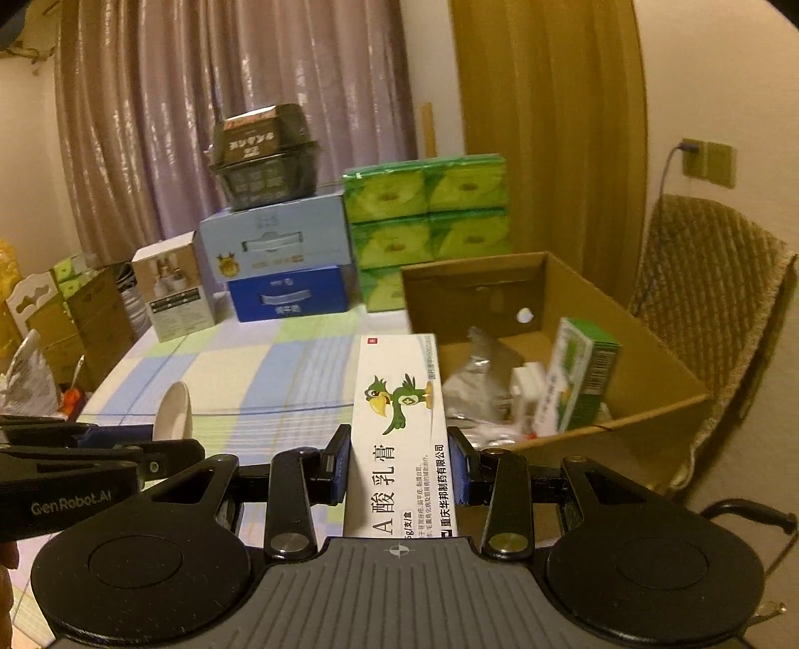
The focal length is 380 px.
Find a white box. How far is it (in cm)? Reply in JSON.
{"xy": [400, 472], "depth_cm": 12.2}
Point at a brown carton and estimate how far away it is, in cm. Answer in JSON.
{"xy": [664, 395], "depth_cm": 26.8}
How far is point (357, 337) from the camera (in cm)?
60.6
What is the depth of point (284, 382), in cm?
52.5
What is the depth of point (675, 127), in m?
0.59
